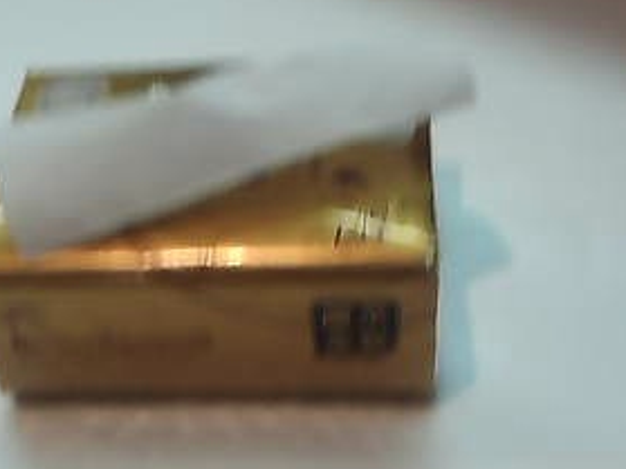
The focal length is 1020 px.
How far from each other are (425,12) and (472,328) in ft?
0.582

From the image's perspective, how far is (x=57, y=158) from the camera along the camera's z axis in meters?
0.271

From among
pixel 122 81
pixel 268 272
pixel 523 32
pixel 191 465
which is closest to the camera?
pixel 268 272

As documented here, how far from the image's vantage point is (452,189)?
0.371 metres

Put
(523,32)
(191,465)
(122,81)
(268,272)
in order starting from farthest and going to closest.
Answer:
(523,32)
(122,81)
(191,465)
(268,272)

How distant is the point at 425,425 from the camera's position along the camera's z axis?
29.9 centimetres

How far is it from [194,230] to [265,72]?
45 mm

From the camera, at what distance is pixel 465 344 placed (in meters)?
0.320

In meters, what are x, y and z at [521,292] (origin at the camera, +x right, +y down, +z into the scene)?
(0.067, 0.019, 0.334)

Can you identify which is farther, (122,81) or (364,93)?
(122,81)

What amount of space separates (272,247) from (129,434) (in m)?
0.079

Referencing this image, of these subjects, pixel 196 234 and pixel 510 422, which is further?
pixel 510 422

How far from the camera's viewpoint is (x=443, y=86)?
27.7 centimetres

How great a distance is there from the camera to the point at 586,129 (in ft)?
1.281

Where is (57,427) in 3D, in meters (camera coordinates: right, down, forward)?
(-0.078, 0.059, 0.304)

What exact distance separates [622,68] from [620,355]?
0.145 metres

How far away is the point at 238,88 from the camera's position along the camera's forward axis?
269mm

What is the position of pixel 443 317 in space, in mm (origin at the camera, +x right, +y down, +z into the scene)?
(41, 27, 328)

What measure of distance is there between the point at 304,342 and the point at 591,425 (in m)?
0.087

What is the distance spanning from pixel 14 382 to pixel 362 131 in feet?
0.423

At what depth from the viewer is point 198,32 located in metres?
0.452

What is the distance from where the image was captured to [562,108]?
0.399 m

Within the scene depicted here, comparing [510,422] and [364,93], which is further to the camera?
[510,422]
